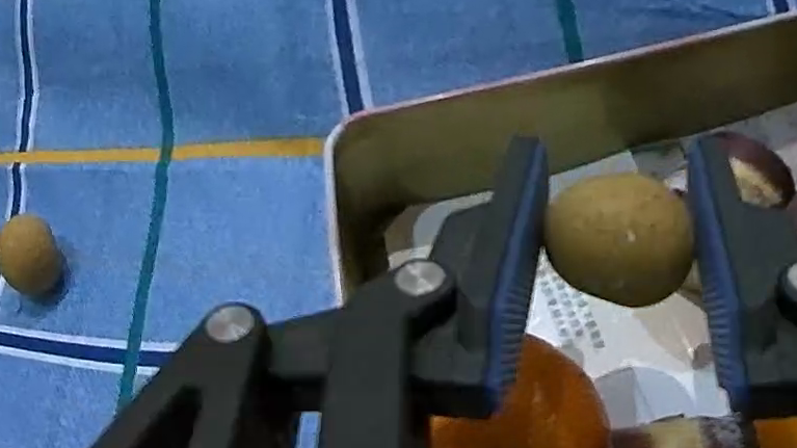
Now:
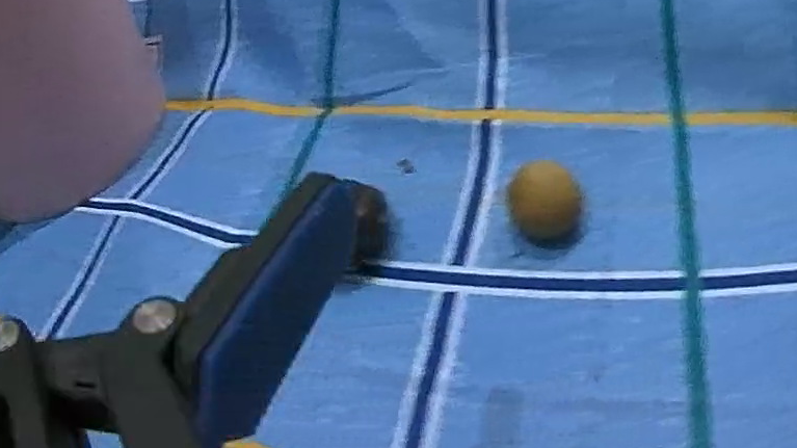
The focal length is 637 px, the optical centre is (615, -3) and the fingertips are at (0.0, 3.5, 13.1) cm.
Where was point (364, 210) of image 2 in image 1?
out of view
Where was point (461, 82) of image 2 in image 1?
[7, 122]
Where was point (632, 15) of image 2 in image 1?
[129, 35]
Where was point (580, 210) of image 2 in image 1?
[66, 264]
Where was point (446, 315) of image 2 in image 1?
out of view
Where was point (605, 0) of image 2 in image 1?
[108, 21]
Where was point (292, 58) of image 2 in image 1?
out of view
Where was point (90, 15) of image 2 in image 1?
out of view
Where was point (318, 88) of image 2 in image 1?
out of view
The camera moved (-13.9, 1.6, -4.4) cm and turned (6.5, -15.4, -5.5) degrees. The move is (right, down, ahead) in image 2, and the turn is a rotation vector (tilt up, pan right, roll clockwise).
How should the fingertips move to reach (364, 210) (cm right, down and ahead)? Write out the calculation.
Same point in image 1: out of view, so can't triangulate
Depth: about 19.3 cm
Right of the camera: about -8.4 cm
Down from the camera: about 7.1 cm
From the fingertips = (right, down, depth) - fingertips = (-8.4, 7.1, 19.3) - (0.0, 3.5, 13.1) = (-8.4, 3.6, 6.2) cm
Between the fingers? no
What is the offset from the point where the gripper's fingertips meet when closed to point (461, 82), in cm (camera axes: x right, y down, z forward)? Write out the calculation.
Same point in image 1: (7, 122)
Lens distortion: too large to triangulate
Depth: about 26.7 cm
Right of the camera = (x - centre x) * depth / focal length = (461 - 615) * 26.7 / 637 = -6.5 cm
Down from the camera = (y - centre y) * depth / focal length = (82 - (-3)) * 26.7 / 637 = 3.6 cm
From the fingertips = (right, down, depth) - fingertips = (-6.5, 3.6, 26.7) - (0.0, 3.5, 13.1) = (-6.5, 0.1, 13.6) cm
Between the fingers? no
